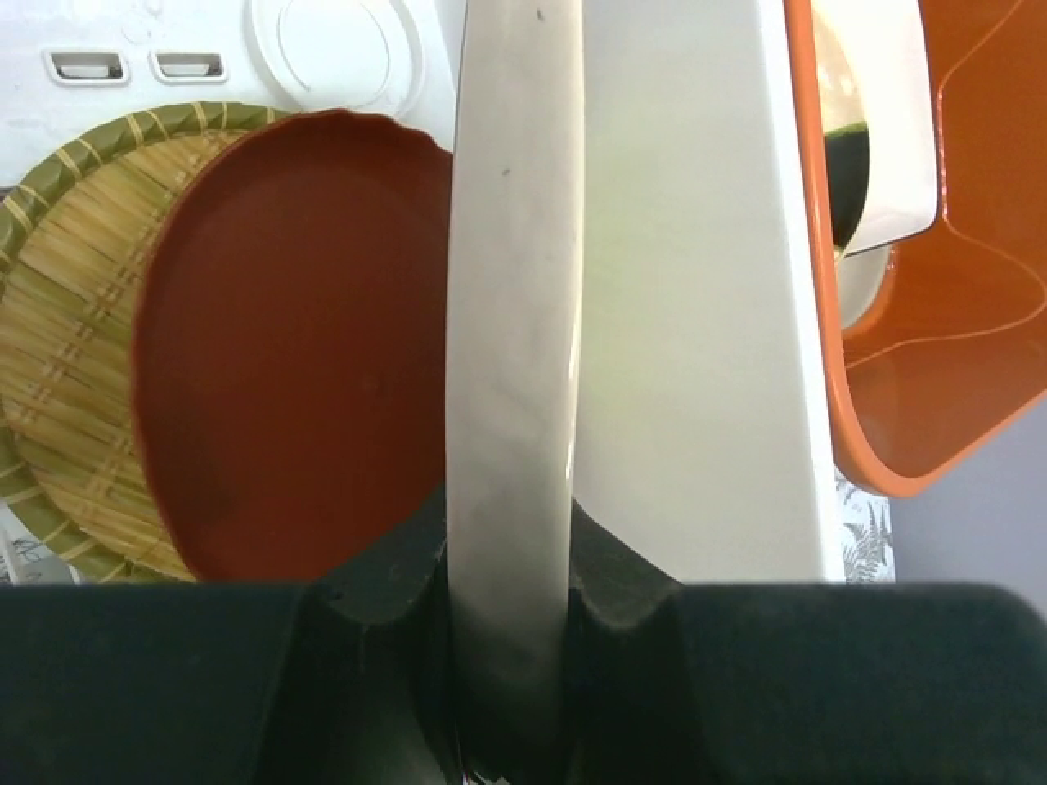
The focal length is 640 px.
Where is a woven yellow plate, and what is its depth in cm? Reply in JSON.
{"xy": [82, 219], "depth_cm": 20.1}
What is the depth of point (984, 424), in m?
0.297
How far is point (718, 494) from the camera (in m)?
0.232
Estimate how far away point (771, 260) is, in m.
0.197
